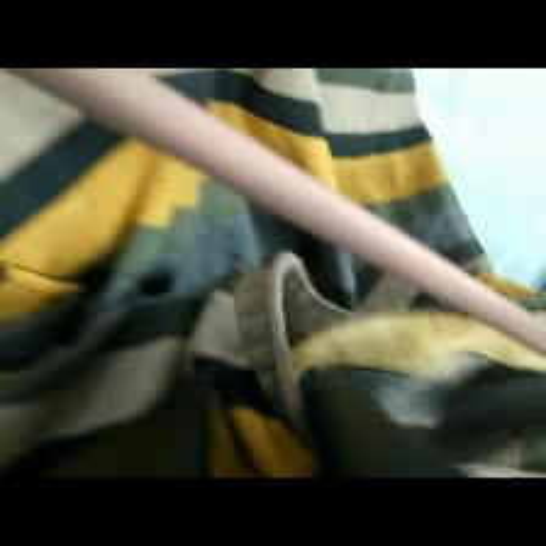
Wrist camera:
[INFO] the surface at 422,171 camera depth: 14.7 inches.
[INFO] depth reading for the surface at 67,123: 6.7 inches.
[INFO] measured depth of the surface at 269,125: 9.8 inches.
